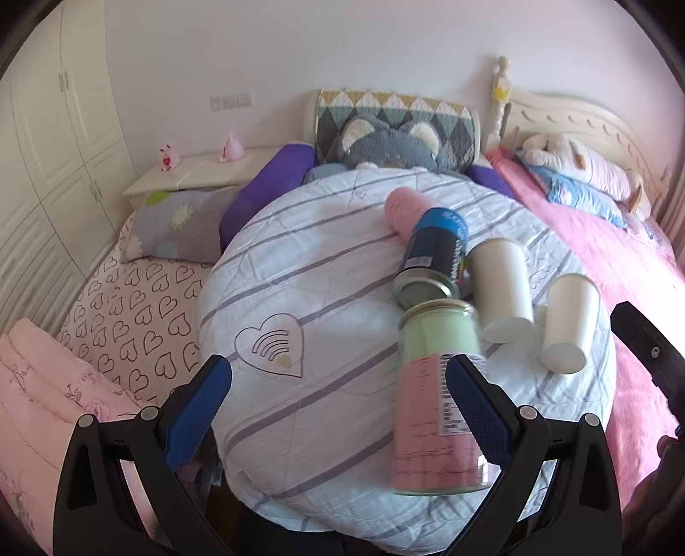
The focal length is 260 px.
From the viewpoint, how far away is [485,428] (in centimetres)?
6.9

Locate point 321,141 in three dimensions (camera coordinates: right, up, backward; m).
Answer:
(-0.062, 0.582, -0.985)

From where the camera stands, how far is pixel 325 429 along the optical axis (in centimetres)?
17.7

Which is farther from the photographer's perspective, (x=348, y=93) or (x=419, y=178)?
(x=348, y=93)

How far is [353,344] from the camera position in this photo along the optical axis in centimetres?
22.7

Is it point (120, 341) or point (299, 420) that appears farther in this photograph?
point (120, 341)

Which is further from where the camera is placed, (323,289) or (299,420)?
(323,289)

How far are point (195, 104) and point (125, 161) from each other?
747 millimetres

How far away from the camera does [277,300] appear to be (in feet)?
0.852

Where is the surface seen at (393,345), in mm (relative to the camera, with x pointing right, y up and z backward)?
(50, -57, -226)

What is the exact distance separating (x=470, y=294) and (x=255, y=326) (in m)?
0.229

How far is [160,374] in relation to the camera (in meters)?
0.618

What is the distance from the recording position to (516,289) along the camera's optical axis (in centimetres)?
20.2

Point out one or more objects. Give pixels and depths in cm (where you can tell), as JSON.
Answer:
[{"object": "heart-print mattress", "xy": [137, 308], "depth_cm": 77.8}, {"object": "pink cup", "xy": [403, 210], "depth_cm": 30.1}, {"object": "pink cover", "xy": [608, 252]}, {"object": "green-and-pink can-shaped cup", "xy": [437, 402], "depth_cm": 13.5}, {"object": "round cloth-covered table", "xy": [326, 274], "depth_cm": 28.5}, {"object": "black-and-blue can", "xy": [433, 261], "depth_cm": 21.7}]

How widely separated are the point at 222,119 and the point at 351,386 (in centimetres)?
147.8

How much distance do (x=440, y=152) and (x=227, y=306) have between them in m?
0.967

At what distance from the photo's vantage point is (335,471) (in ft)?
0.506

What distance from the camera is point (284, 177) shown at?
774 millimetres
